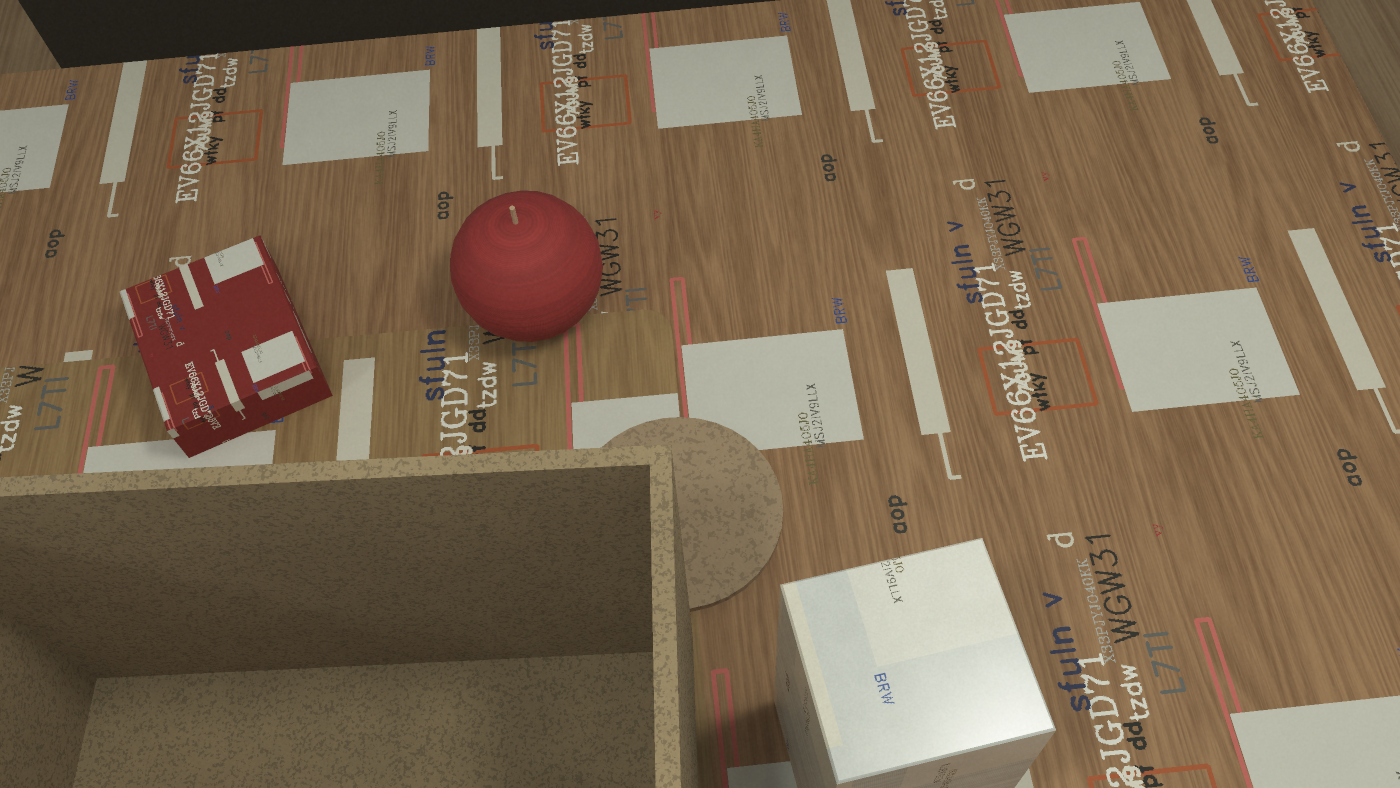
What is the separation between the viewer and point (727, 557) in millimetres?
547

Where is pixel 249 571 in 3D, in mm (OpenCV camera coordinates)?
(-159, 63, 441)

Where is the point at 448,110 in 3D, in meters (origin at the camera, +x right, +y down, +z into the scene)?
(-0.141, -0.159, 0.699)

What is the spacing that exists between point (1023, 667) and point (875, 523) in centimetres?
16.9

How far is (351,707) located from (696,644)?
146 mm

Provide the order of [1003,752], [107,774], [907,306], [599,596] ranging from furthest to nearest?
[907,306]
[107,774]
[599,596]
[1003,752]

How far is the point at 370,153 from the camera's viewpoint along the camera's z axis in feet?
2.244

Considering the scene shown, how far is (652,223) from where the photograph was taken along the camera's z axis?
2.138ft

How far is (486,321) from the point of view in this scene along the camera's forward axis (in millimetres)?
580

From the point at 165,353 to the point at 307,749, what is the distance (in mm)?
202

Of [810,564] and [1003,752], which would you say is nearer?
[1003,752]

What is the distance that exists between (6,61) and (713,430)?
174.0 centimetres

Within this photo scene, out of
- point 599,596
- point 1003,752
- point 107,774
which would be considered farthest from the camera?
point 107,774

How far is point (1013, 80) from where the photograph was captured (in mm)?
695

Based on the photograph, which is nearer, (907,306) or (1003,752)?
(1003,752)

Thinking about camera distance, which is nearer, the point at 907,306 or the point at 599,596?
the point at 599,596

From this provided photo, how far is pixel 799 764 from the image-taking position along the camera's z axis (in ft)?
1.548

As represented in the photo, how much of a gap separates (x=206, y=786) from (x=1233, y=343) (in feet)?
1.643

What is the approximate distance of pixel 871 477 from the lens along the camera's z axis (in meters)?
0.570

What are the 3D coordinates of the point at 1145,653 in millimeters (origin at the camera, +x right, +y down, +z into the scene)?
(187, 109, 523)

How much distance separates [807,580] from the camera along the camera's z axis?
1.349 ft

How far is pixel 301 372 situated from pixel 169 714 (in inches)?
6.26

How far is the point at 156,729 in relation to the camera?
51.7 centimetres
